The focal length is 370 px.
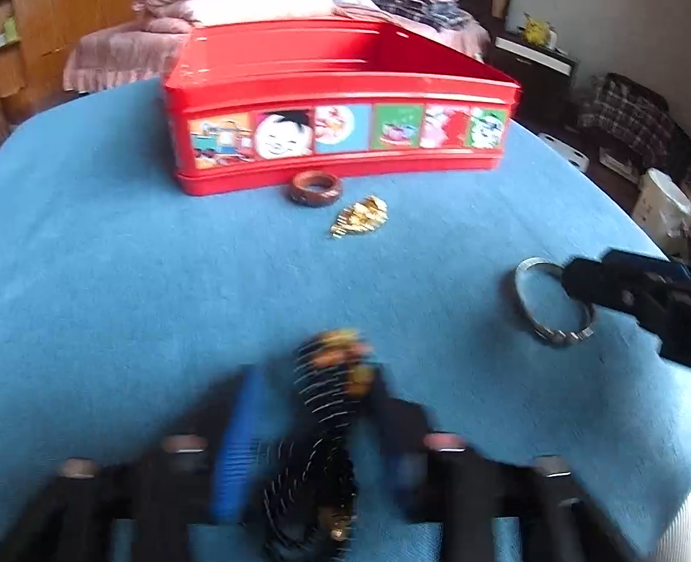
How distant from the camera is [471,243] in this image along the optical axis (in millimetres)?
185

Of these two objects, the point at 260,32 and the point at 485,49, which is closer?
the point at 260,32

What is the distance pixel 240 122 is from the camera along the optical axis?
0.564 feet

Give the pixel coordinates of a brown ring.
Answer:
(316, 188)

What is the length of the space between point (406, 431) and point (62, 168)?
300mm

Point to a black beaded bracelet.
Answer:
(319, 464)

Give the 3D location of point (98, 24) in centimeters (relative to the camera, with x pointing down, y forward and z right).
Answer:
(-218.3, 197.3, -200.9)

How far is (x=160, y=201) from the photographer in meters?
0.190

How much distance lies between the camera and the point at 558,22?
156.2cm

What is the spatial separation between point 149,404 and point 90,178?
7.36 inches

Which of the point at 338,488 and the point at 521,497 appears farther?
the point at 338,488

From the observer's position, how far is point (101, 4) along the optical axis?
6.121ft

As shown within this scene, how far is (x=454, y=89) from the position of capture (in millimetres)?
190

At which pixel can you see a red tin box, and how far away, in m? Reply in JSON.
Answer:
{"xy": [337, 112], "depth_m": 0.184}

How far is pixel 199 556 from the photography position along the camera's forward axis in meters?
0.080

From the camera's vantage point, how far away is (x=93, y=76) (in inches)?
49.47

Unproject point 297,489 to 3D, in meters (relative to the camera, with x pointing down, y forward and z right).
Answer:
(0.063, 0.097, -0.013)

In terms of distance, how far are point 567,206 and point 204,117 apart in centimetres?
24.3

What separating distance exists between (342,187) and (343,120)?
0.038m

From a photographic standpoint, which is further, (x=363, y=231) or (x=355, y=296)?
(x=363, y=231)
